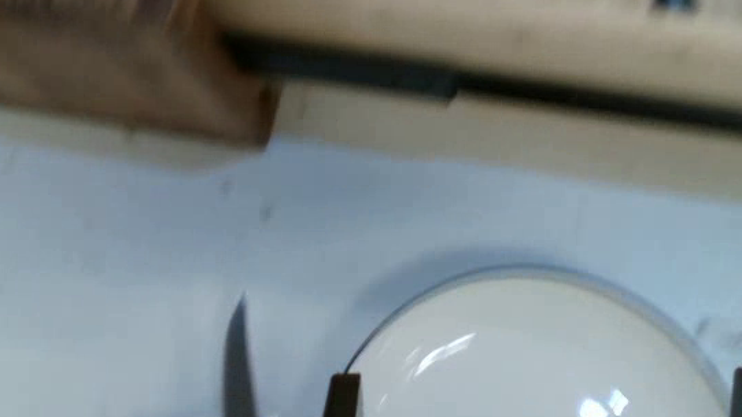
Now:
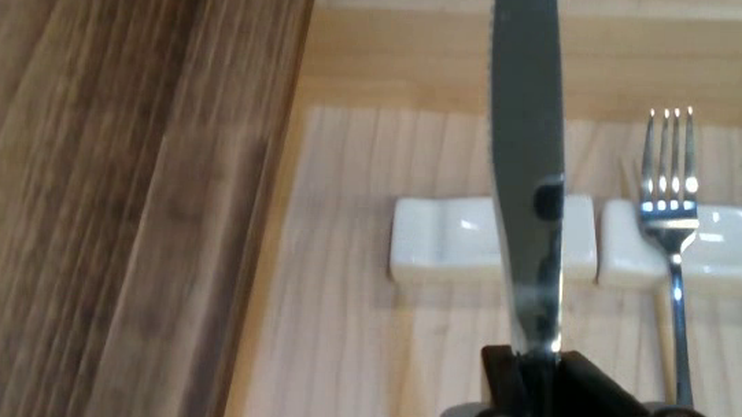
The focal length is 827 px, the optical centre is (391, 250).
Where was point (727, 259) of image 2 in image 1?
out of view
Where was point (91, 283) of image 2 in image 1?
out of view
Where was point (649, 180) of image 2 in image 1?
out of view
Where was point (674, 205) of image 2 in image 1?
out of view
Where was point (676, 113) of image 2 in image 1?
out of view
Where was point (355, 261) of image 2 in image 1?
out of view
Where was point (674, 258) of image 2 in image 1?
out of view
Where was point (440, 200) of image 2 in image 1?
out of view
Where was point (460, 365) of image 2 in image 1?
out of view
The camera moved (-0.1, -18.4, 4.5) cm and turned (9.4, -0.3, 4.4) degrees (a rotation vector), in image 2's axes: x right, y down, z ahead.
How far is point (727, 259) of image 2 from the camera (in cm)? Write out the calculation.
Same point in image 1: out of view, so can't triangulate
Depth by eye ≈ 40.1 cm
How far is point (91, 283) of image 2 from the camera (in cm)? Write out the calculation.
Same point in image 1: out of view, so can't triangulate
Depth by eye ≈ 34.3 cm
